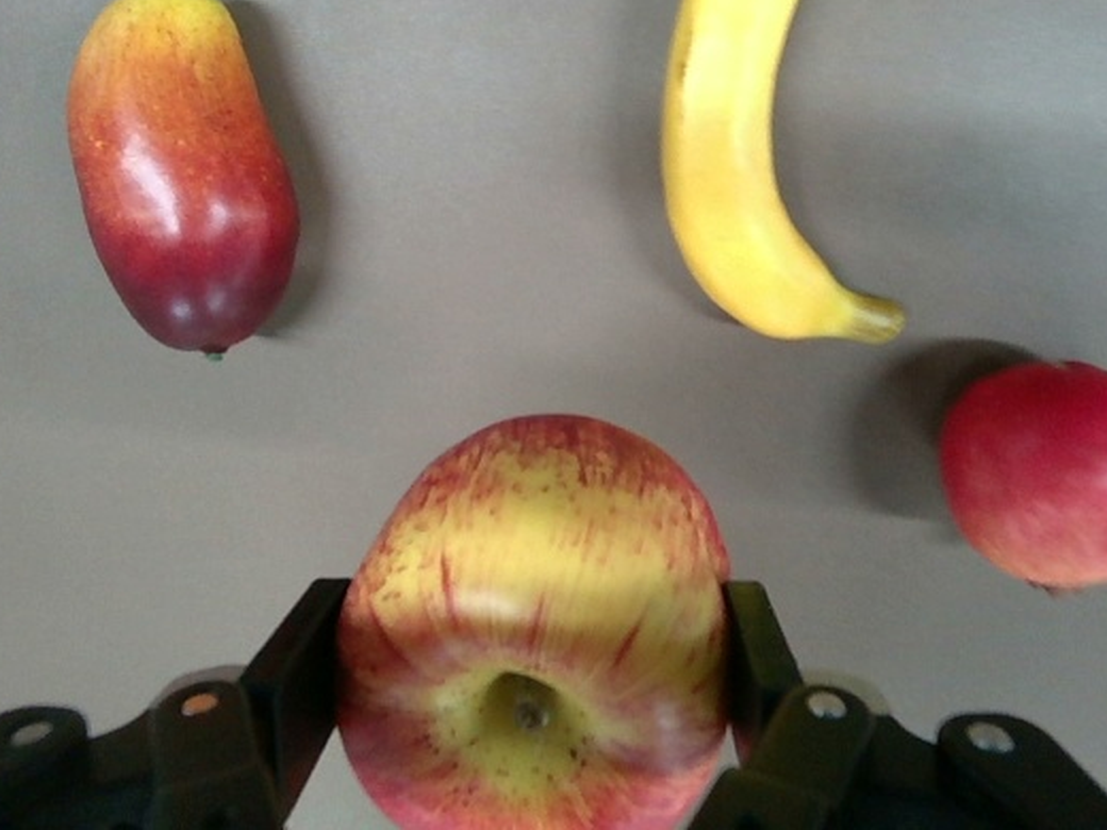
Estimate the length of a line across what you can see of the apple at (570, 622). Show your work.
Real size ≈ 6.4 cm
Edge pixels: (339, 622), (724, 622)
Size in pixels = 724 − 339 = 385 px
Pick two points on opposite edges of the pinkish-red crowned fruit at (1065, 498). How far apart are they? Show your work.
Real size ≈ 7.8 cm
Edge pixels: (1065, 362), (1065, 590)
Size in pixels = 590 − 362 = 228 px
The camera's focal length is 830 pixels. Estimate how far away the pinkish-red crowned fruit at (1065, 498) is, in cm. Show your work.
Depth = focal length × real size ÷ size in pixels = 830 × 7.8 ÷ 228 = 28.4 cm
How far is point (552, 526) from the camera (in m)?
0.131
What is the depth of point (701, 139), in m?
0.265
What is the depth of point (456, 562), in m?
0.129
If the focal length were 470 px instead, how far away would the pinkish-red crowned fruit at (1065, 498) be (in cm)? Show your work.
Depth = focal length × real size ÷ size in pixels = 470 × 7.8 ÷ 228 = 16.1 cm
